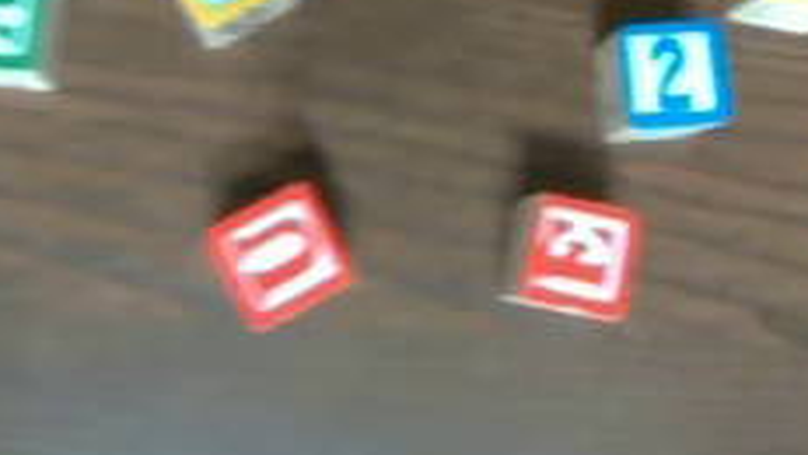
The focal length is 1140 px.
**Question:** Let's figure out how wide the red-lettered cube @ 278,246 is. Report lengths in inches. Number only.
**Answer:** 1.3

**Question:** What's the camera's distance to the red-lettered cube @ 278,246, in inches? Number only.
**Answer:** 11.8

